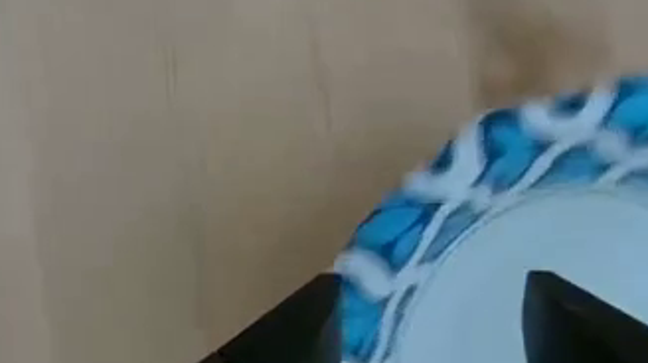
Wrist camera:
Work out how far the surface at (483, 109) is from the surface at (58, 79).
About 140 millimetres.
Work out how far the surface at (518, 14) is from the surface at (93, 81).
About 144 millimetres.
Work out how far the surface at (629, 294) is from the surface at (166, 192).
About 151 millimetres.
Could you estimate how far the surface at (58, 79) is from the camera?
About 212 millimetres.
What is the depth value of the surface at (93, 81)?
About 213 millimetres.
